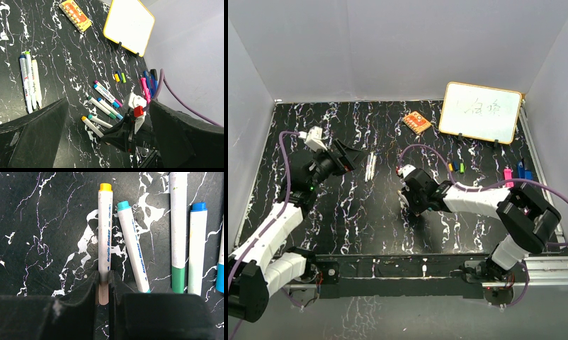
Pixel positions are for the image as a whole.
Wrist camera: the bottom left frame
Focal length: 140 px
How much is the distance from the yellow cap located at (105, 186) to point (129, 266)? A rough figure will do.
3 inches
is point (55, 287) more distant from the lens than point (33, 198)
yes
Depth of the teal-capped marker located at (133, 249) from the viewer? A rough figure will do.
5 inches
the depth at the yellow cap located at (105, 186)? A rough figure will do.
5 inches
